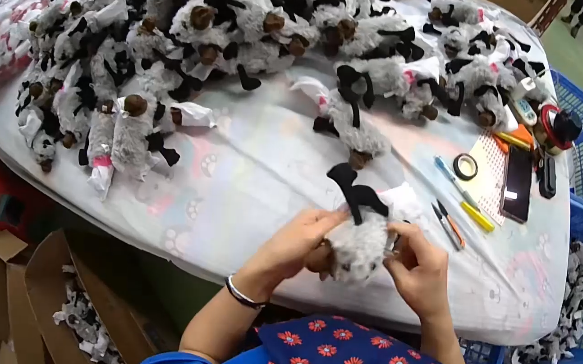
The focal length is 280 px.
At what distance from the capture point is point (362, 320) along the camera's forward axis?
0.397m

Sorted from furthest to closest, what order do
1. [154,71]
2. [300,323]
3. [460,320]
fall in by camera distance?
[154,71], [460,320], [300,323]

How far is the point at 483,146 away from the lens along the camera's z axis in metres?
0.482

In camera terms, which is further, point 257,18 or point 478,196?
point 478,196

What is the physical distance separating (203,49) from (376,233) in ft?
1.360

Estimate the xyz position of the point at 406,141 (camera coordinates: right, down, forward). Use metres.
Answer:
(0.220, -0.079, 0.498)

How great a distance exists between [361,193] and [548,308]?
1.773 ft

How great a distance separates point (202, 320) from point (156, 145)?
1.088 feet

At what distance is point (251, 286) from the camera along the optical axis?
1.014 ft

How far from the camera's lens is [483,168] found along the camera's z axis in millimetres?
463

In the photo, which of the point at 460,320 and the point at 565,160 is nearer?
the point at 460,320

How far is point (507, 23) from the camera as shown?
59.7 centimetres

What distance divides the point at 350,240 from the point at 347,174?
0.079 metres

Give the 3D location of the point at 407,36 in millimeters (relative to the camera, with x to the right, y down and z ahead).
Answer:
(211, -283, 444)

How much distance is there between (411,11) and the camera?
631 mm

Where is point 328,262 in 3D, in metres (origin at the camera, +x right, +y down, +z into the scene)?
(0.036, 0.082, 0.270)

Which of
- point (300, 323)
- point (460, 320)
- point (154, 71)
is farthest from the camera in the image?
point (154, 71)

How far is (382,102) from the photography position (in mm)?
508

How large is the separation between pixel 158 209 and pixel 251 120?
9.31 inches

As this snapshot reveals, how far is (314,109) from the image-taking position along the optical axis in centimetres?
51.2

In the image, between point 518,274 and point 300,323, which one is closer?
point 300,323

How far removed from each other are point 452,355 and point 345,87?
445mm

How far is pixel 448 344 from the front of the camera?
279mm
